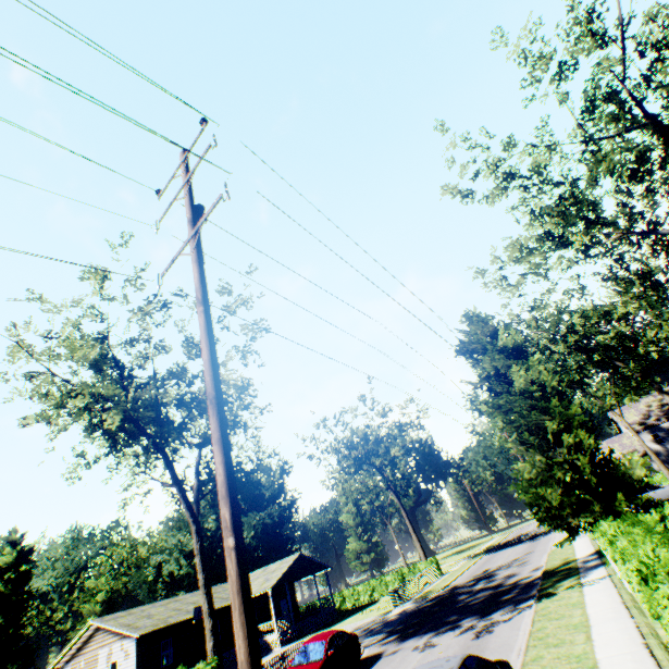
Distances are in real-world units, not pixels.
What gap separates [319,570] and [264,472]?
2585 centimetres

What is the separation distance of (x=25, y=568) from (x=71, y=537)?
104ft

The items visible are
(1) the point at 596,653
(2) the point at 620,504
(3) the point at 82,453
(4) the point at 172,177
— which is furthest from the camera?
(3) the point at 82,453

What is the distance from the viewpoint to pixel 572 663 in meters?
8.72

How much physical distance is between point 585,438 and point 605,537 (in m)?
9.62

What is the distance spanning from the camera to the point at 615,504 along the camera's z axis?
1766 cm

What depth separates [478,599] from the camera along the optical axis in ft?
66.6

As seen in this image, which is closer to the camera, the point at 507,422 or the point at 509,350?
the point at 507,422

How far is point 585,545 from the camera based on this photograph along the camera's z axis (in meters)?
24.1

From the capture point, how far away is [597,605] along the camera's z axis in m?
12.0

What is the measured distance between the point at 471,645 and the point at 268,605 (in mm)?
32862

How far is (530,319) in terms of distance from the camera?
4358 cm

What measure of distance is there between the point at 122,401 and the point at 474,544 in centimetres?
8218

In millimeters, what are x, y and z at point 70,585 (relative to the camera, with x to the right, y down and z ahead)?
(-56846, 54010, 74116)

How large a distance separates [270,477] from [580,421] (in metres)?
50.8

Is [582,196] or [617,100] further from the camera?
[582,196]

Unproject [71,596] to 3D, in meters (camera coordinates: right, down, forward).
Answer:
(-51.88, 51.64, 67.92)

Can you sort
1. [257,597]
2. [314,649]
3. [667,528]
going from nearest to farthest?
[667,528], [314,649], [257,597]

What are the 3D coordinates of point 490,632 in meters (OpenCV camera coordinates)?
(6.10, 11.74, 13.78)

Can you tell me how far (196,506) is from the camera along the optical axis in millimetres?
20972

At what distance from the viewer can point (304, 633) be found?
3365 centimetres

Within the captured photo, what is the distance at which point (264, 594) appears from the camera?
125 feet

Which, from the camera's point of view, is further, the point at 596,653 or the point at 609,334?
the point at 609,334
